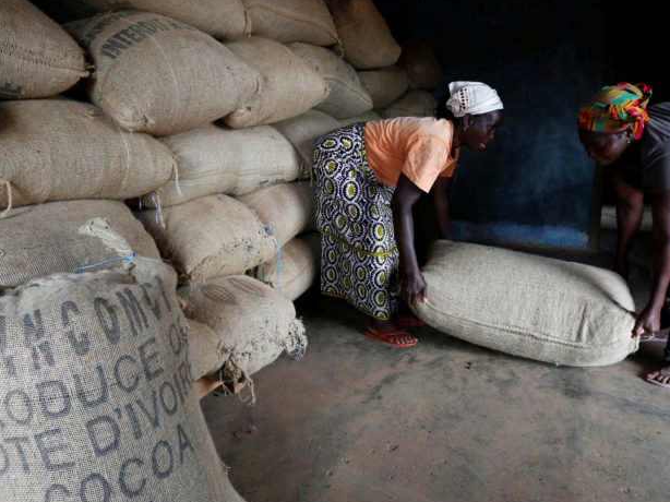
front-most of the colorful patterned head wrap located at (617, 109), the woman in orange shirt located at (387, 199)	colorful patterned head wrap
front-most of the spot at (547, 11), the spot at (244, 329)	spot at (244, 329)
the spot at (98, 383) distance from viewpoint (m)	1.29
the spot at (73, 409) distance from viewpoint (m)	1.27
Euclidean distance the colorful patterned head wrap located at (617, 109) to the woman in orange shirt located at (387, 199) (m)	0.93
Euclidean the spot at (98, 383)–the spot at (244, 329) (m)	0.90
